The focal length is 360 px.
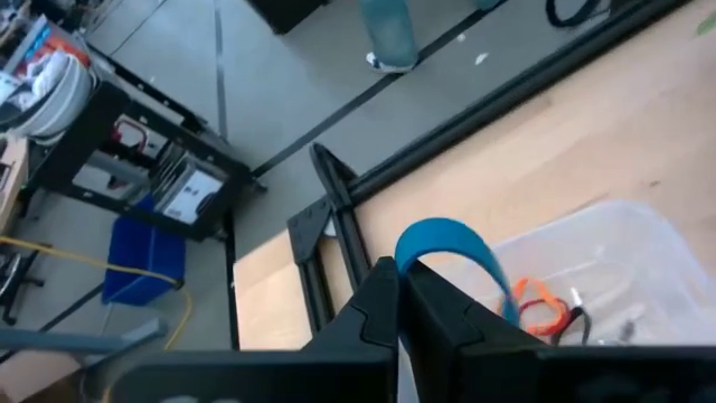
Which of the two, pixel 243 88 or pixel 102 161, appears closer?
pixel 102 161

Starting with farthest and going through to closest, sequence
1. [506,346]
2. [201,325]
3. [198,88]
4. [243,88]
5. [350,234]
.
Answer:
[198,88] → [243,88] → [201,325] → [350,234] → [506,346]

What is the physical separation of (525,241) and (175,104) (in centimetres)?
208.9

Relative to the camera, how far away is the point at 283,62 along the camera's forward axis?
7.144ft

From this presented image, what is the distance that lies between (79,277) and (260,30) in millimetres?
2009

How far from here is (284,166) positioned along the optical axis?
1.790m

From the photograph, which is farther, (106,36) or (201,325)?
(106,36)

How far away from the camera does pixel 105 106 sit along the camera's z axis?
1209 millimetres

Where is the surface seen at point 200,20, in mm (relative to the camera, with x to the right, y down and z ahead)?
(-1398, -1613, 3136)

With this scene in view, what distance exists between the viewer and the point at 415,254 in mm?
102

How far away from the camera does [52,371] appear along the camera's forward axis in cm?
174.2

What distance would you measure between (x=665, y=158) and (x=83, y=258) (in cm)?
286.7

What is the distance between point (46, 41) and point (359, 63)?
4.167 feet

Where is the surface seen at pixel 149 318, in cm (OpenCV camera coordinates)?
(-104.9, 56.0, 178.2)

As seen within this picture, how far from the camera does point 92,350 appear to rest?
1.666m

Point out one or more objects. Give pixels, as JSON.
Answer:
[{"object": "blue rubber band", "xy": [448, 239]}, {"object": "black band", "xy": [573, 317]}]

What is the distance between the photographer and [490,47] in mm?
1449

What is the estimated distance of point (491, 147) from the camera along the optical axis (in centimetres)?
35.9
